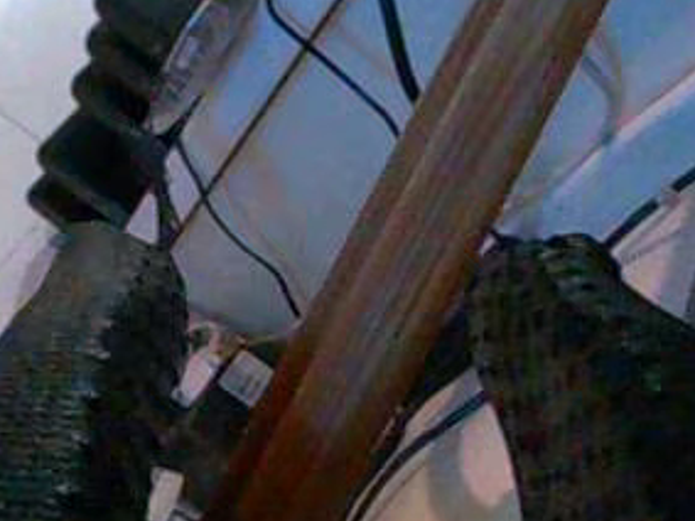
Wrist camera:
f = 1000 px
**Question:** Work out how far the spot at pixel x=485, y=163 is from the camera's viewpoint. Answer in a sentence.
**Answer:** Seen from the camera, the spot at pixel x=485, y=163 lies at a depth of 0.095 meters.

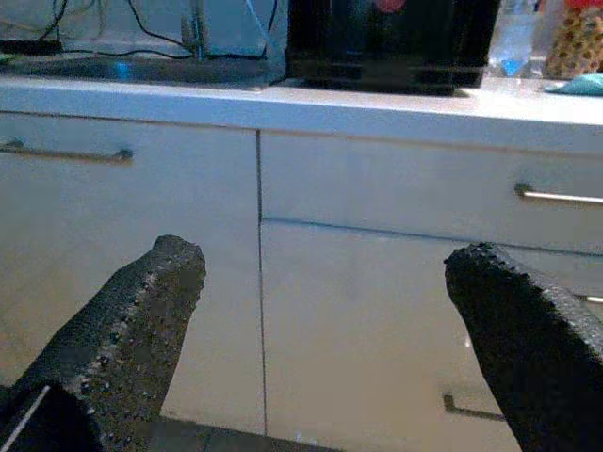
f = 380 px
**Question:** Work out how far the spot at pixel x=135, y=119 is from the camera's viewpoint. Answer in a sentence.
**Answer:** Seen from the camera, the spot at pixel x=135, y=119 lies at a depth of 0.494 meters.

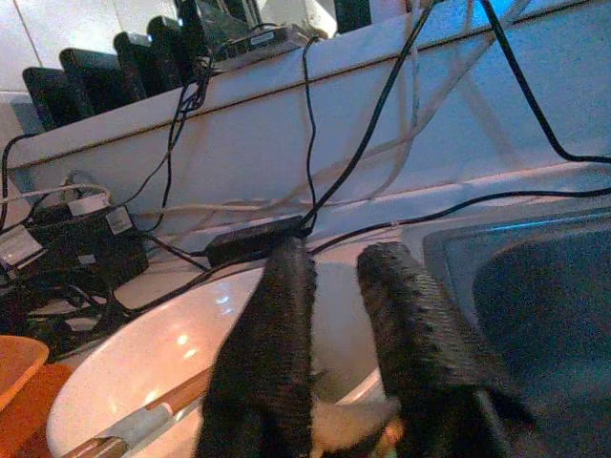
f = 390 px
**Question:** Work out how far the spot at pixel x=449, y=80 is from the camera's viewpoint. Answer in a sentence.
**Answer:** Seen from the camera, the spot at pixel x=449, y=80 lies at a depth of 0.410 meters.

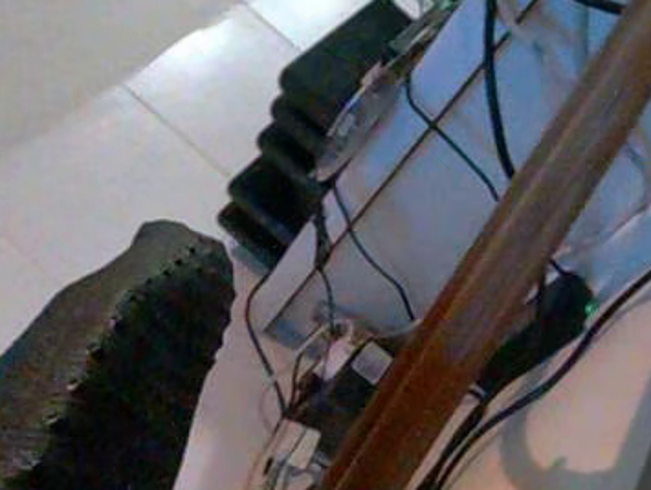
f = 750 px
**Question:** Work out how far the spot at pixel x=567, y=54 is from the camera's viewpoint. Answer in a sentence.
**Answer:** Seen from the camera, the spot at pixel x=567, y=54 lies at a depth of 0.432 meters.

